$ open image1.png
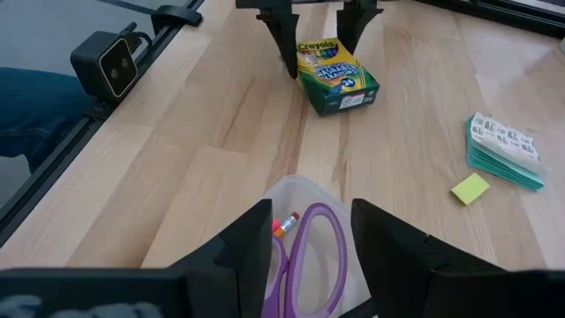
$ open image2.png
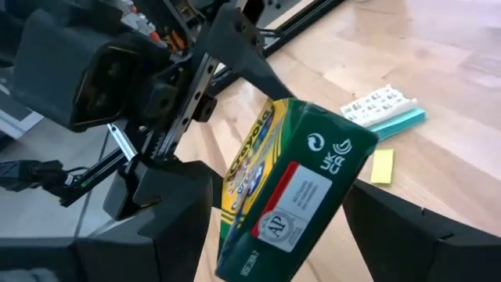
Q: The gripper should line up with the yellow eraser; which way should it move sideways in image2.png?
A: Right
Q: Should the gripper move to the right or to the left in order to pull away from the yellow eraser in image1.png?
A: Left
